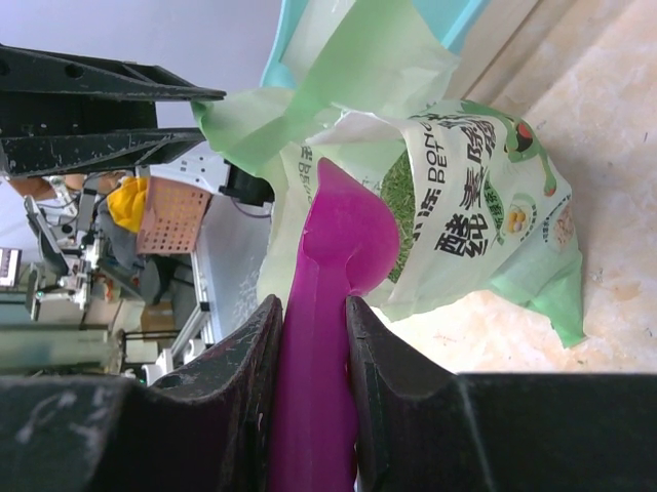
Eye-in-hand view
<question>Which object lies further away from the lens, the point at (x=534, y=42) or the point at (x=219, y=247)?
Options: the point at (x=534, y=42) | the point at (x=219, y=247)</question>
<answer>the point at (x=219, y=247)</answer>
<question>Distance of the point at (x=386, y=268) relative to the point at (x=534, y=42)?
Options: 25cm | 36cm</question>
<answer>36cm</answer>
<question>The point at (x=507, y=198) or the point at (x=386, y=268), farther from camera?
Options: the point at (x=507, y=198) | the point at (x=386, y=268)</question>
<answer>the point at (x=507, y=198)</answer>
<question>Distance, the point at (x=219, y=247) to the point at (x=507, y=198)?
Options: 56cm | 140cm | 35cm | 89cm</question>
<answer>89cm</answer>
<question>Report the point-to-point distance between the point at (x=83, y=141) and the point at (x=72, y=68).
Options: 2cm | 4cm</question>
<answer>4cm</answer>
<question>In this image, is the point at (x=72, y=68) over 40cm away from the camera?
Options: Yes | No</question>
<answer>No</answer>
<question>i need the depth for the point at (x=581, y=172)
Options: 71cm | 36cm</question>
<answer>36cm</answer>
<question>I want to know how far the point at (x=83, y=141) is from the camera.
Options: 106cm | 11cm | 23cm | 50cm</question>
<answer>23cm</answer>
